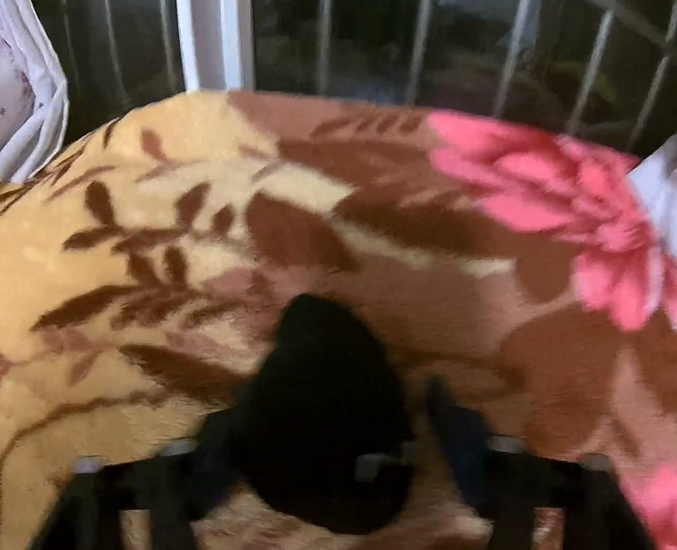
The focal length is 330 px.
What's the range from the camera to point (522,187), in cm? Round it.
Answer:
21
What's the range from the camera to point (571,319), in cm? Round it.
Answer:
14
What's the range from the camera to point (317,336), in cm? Round it.
Answer:
10
What's the range from the camera to point (500,530), in cm? Round it.
Answer:
4
What's the range from the camera to point (303,315), in cm? Round it.
Answer:
11
